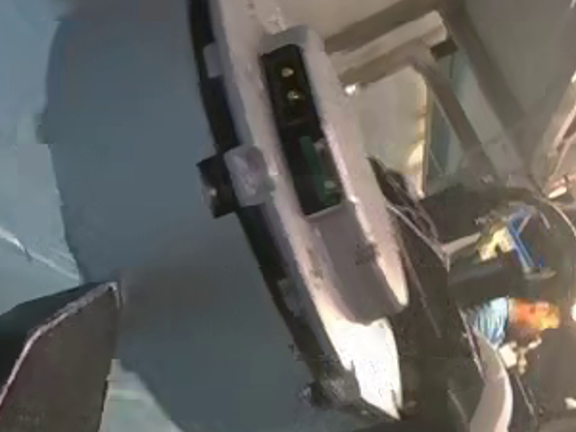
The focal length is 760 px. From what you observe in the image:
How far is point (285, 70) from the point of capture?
123mm

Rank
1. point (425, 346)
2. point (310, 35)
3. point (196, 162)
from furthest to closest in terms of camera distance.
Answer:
point (425, 346) → point (310, 35) → point (196, 162)

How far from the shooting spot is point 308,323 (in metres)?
0.106

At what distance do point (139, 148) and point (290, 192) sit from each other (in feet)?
0.073

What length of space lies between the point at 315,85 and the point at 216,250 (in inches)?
1.31

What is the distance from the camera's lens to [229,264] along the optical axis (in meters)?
0.104

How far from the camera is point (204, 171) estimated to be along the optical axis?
0.102m

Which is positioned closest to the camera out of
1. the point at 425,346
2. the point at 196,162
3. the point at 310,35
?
the point at 196,162

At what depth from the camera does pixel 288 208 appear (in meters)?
0.103

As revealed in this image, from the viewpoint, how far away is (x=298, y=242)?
105 millimetres

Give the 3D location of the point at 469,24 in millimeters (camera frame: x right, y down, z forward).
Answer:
(225, -238, 937)

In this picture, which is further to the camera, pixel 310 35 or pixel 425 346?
pixel 425 346

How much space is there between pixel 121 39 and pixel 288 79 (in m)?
0.027

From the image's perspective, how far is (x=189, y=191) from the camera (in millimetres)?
103

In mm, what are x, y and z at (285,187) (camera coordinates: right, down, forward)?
(0, -4, 103)

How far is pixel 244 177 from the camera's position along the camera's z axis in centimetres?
9.9

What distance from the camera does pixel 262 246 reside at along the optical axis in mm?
102

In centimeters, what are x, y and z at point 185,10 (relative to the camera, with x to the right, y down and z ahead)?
(-1.5, -3.1, 11.6)

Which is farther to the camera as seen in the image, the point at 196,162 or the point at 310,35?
the point at 310,35

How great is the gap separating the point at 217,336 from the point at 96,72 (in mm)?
44

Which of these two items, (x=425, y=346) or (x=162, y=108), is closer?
(x=162, y=108)
